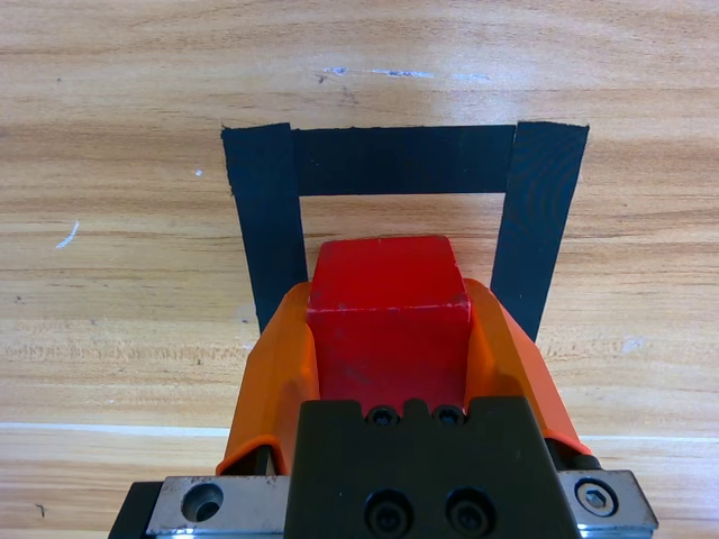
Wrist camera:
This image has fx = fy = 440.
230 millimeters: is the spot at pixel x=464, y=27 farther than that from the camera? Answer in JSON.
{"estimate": false}

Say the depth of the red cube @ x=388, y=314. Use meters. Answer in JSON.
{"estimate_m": 0.113}

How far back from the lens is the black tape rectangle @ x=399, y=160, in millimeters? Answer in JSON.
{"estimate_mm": 128}

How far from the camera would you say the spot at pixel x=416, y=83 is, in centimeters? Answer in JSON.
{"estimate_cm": 11.6}

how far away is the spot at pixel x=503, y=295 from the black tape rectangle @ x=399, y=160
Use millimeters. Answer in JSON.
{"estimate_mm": 60}

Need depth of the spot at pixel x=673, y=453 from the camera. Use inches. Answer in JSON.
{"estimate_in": 7.5}

